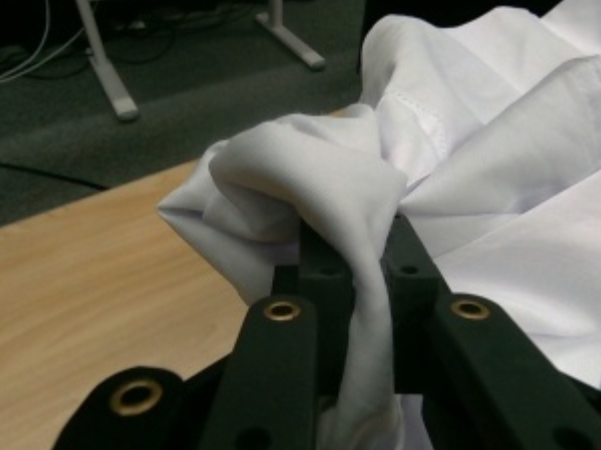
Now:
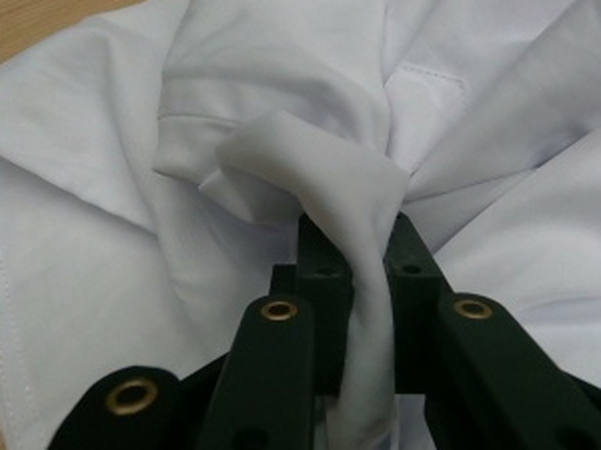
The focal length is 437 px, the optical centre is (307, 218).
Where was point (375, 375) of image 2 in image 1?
moved
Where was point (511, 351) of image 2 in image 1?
on the gripper
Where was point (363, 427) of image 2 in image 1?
moved
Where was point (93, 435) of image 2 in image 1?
on the gripper
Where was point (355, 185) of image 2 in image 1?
moved
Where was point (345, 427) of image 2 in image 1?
moved
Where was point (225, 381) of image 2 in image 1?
on the gripper
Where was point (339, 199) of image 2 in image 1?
moved
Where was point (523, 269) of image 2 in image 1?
out of view
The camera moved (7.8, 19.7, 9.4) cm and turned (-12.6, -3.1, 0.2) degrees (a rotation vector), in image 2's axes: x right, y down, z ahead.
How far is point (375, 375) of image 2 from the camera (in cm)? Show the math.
Same point in image 1: it moved, so can't triangulate
Depth by eye ≈ 7.9 cm
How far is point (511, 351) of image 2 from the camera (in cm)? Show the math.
Same point in image 1: it moves with the camera, so can't triangulate
Depth by eye ≈ 6.2 cm
